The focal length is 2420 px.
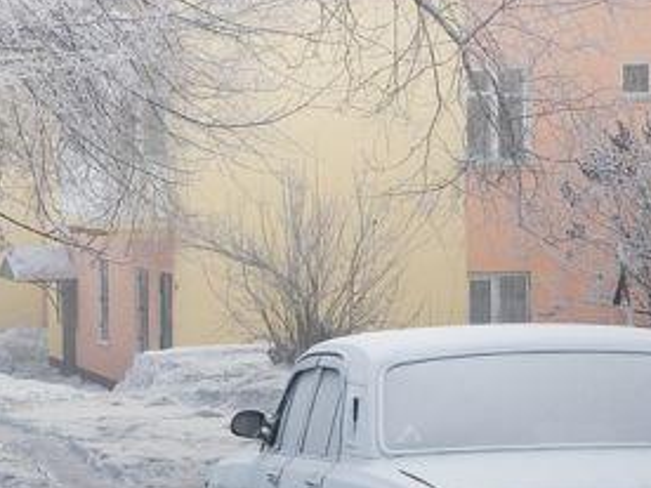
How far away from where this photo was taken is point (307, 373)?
10595 mm

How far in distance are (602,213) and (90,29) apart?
4036 mm

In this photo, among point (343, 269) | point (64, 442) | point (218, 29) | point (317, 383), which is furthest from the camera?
point (343, 269)

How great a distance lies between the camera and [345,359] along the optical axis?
32.0ft

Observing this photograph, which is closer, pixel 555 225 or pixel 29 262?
pixel 555 225

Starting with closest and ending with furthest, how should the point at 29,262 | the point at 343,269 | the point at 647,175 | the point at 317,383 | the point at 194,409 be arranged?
the point at 317,383, the point at 647,175, the point at 194,409, the point at 343,269, the point at 29,262

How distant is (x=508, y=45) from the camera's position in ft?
90.8

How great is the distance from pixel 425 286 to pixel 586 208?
1916 cm

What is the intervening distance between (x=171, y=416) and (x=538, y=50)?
844cm

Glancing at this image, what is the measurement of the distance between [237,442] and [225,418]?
114 inches

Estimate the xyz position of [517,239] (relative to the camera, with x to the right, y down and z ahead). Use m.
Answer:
(3.07, -0.07, 38.67)

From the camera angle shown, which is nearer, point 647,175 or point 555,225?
point 647,175

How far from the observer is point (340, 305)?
35.2 meters

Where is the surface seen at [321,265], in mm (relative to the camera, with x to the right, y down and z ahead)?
(-51, 307, 34955)

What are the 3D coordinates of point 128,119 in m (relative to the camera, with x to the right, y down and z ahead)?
(-1.59, -1.01, 19.57)

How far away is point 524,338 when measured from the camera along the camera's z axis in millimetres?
9394

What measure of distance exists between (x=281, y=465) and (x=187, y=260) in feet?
99.2

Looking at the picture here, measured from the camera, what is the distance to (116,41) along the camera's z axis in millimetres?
18072

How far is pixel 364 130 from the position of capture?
38206mm

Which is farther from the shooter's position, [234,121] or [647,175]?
[234,121]

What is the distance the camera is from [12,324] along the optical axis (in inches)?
2517

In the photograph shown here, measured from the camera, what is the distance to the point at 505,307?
39.7 metres

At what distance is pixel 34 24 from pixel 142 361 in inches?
758
